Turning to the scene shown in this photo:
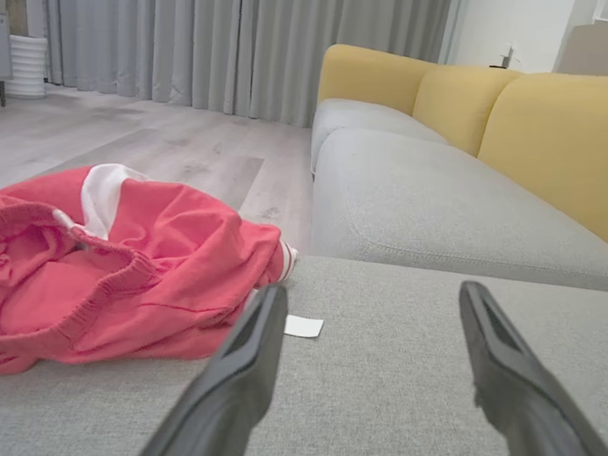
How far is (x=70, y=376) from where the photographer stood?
26.7 centimetres

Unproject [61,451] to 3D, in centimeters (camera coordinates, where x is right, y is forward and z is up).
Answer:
(-11.9, 21.8, -11.0)

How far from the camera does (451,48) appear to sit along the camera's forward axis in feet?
10.737

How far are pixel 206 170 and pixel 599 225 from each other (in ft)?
5.484

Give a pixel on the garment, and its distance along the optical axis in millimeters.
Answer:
(65, 276), 290 millimeters

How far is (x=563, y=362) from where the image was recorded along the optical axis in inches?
11.91

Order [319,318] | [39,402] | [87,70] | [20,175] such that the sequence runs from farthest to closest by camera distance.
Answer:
[87,70], [20,175], [319,318], [39,402]

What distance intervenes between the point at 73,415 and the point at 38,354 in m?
0.042

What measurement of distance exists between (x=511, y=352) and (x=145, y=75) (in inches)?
160.33

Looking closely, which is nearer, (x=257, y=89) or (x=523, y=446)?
(x=523, y=446)

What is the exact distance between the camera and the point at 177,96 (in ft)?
12.387

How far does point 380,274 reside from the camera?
0.448 m

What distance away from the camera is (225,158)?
2.376 metres

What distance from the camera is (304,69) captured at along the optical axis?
12.072 feet

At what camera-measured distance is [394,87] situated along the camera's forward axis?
9.168 feet

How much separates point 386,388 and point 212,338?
119 millimetres

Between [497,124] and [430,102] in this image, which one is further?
[430,102]

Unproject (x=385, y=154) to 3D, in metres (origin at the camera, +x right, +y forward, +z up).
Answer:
(0.217, 1.138, 0.197)
